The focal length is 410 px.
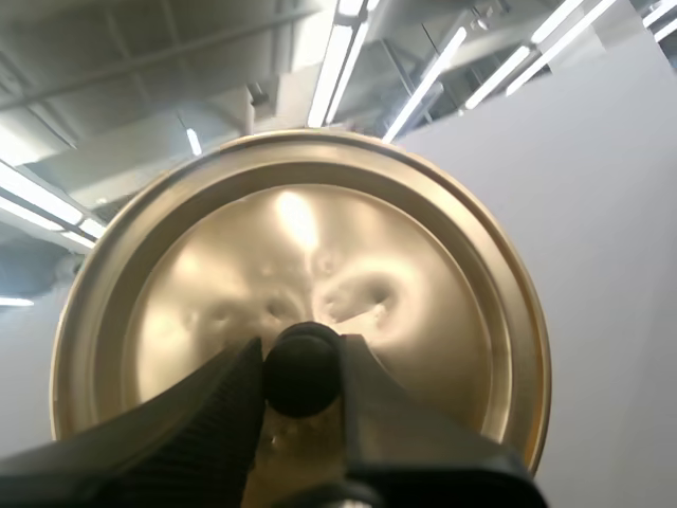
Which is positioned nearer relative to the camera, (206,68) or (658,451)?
(658,451)

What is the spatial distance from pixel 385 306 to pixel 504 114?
0.427m

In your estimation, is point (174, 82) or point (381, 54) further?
point (381, 54)

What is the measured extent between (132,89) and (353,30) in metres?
1.205

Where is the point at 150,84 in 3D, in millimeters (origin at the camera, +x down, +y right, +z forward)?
(-891, -1032, 2152)

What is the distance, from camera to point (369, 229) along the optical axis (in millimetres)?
150

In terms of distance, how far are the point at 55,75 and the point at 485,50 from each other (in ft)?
10.030

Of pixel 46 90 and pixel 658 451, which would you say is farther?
pixel 46 90

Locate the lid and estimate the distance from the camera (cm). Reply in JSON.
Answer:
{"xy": [318, 234], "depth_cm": 14.9}

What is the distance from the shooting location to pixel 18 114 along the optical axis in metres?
2.029

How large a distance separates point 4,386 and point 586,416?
59.7 centimetres

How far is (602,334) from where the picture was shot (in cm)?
46.9

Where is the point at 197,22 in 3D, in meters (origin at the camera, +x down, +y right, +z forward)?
(-1.096, -0.709, 1.940)

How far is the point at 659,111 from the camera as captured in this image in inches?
21.06

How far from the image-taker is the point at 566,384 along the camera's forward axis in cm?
45.1

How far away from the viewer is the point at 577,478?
0.439 metres

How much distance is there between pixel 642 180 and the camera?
0.511 meters

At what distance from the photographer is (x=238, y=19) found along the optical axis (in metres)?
2.010
